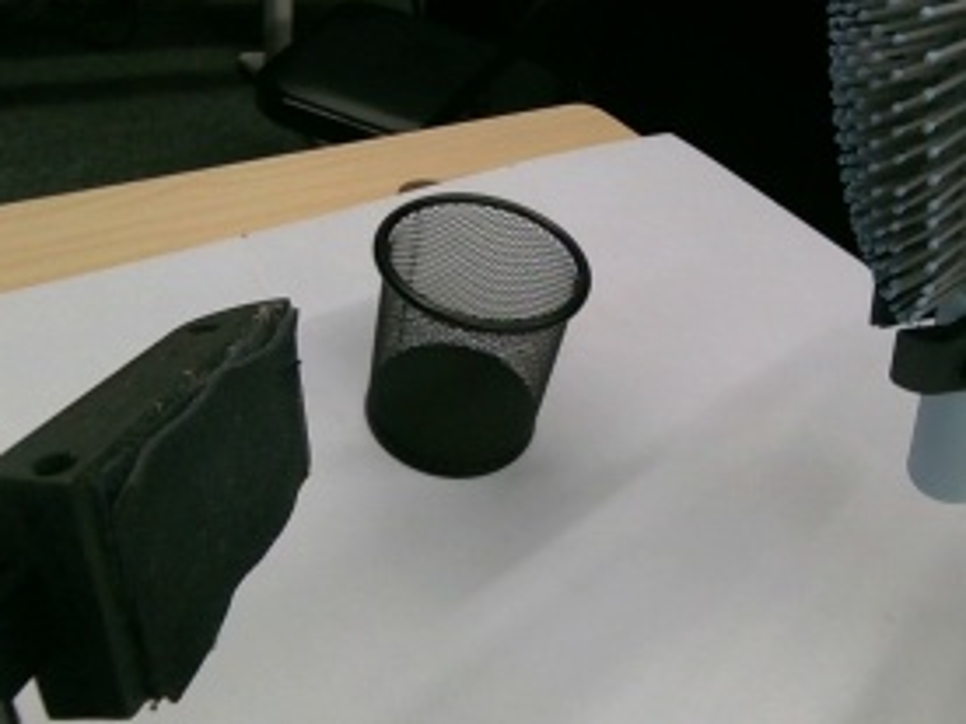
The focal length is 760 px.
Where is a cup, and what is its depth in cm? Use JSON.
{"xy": [484, 274], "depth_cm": 37.0}
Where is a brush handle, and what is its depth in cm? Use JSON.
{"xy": [950, 466], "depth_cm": 26.1}
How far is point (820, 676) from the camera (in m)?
0.325
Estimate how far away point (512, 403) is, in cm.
33.0
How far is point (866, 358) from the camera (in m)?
0.513
